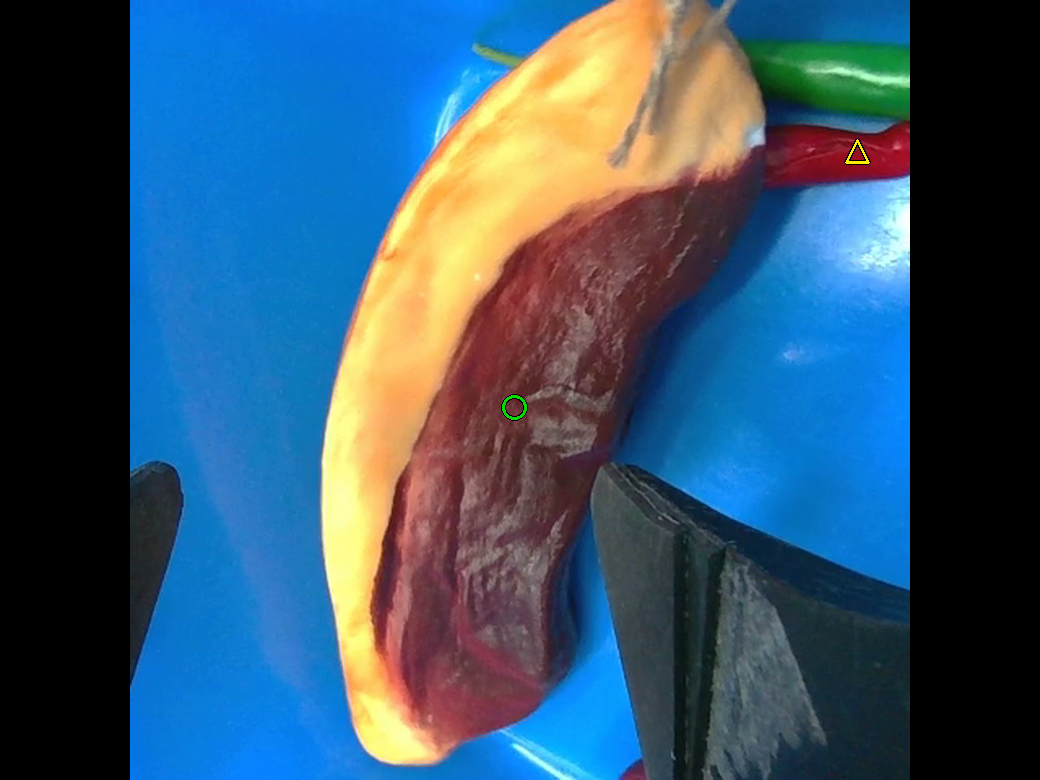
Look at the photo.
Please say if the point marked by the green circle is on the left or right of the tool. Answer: Right.
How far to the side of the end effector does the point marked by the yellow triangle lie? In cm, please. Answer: Right: 10.7 cm.
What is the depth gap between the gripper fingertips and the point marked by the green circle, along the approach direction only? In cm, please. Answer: About 3.1 cm.
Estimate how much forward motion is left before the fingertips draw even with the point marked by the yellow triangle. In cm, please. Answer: About 5.8 cm.
